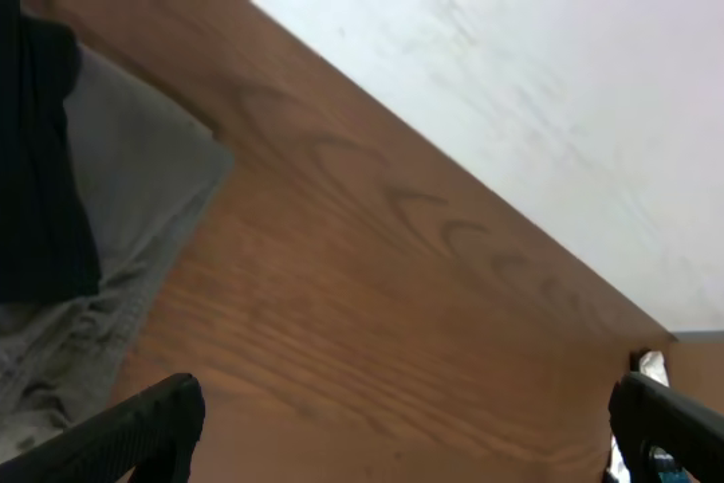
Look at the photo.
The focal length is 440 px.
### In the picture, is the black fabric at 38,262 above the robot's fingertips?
yes

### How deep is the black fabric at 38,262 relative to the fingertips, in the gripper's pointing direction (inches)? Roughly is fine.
5

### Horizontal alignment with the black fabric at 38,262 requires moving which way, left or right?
left

